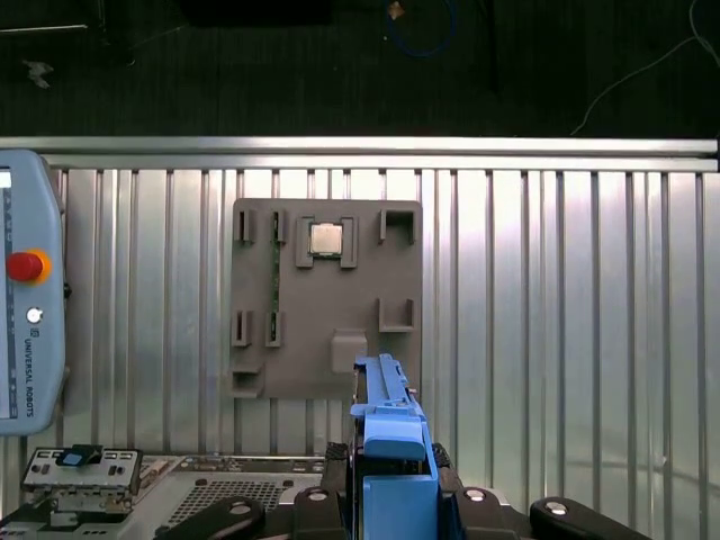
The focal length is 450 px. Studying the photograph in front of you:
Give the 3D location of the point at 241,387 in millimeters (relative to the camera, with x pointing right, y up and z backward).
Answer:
(-122, -115, -455)

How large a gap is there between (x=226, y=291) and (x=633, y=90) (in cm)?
140.2

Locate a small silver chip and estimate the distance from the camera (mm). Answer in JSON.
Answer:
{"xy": [325, 236], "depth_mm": 471}

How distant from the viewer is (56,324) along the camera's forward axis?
0.448m

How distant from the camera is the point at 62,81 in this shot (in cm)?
131.6

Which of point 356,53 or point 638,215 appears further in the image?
point 356,53

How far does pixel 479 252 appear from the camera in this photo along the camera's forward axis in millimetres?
493

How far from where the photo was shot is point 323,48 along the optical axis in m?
1.319

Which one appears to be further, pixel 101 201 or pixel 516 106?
pixel 516 106

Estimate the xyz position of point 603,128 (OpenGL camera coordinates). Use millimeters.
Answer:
(728, 438, -1318)

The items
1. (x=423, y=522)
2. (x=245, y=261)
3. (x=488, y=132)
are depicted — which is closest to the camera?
(x=423, y=522)

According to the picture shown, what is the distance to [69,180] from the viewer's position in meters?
0.493

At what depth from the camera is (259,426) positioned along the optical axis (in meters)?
0.486

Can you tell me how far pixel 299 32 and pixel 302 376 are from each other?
1.190m

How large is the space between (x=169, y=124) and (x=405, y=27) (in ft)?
2.499

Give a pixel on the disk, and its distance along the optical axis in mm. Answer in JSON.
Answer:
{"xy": [388, 416], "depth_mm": 133}

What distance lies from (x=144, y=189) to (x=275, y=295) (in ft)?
0.623

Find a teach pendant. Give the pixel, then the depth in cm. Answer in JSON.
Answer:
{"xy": [28, 325], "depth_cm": 44.8}

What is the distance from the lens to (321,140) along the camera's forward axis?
0.492 metres

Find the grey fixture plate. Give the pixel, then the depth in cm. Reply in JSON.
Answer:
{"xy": [325, 297], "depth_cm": 48.2}

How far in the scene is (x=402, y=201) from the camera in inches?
19.04
